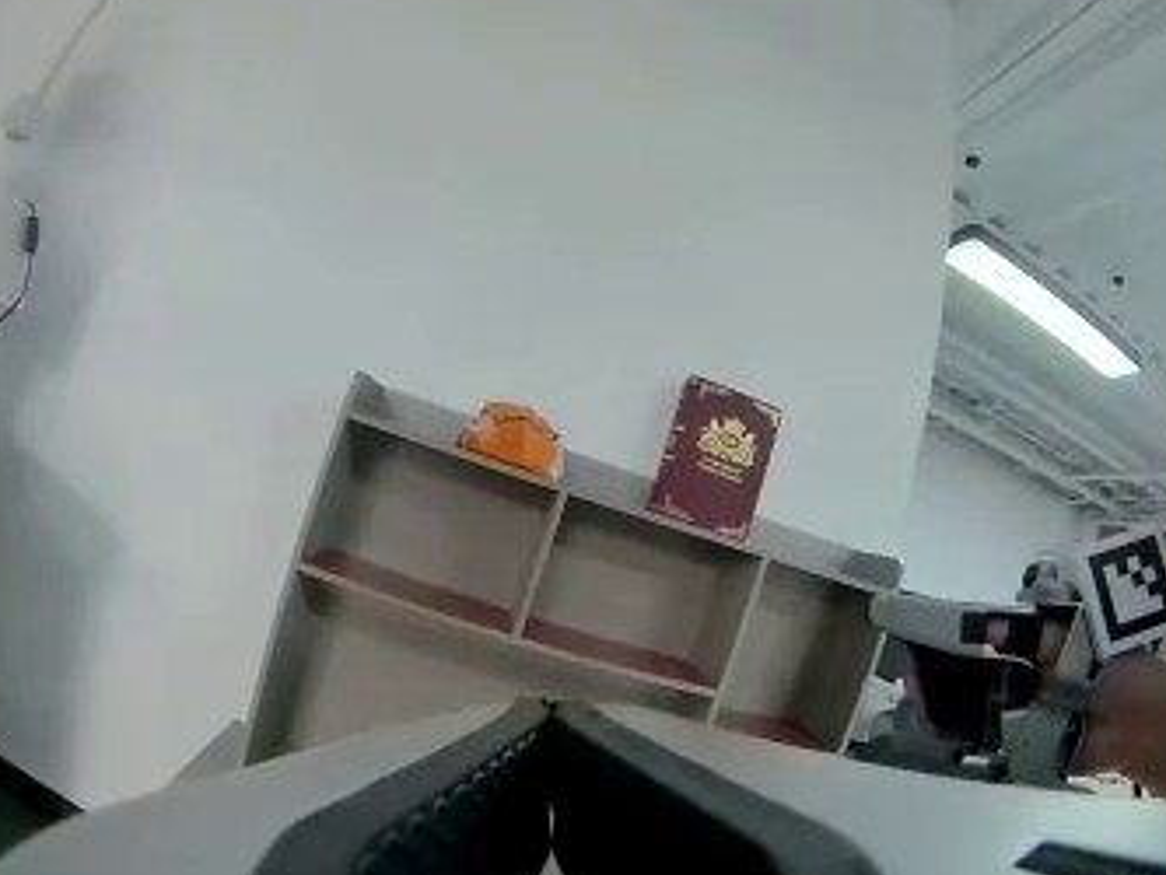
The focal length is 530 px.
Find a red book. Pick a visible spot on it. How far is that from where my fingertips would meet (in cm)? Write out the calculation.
Where the fingertips would meet: at (575, 685), depth ≈ 11.0 cm
Red book: at (723, 460), depth ≈ 80.0 cm
Forward = object depth - fingertip depth = 80.0 - 11.0 = 69.0 cm
Right of the fingertips ≈ 27.9 cm
Down from the fingertips ≈ -2.4 cm
Straight-line distance = sqrt(forward^2 + right^2 + down^2) = sqrt(69.0^2 + 27.9^2 + (-2.4)^2) = 74.5 cm
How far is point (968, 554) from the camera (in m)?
3.589
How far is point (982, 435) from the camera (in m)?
3.303
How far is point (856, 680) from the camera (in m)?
0.746
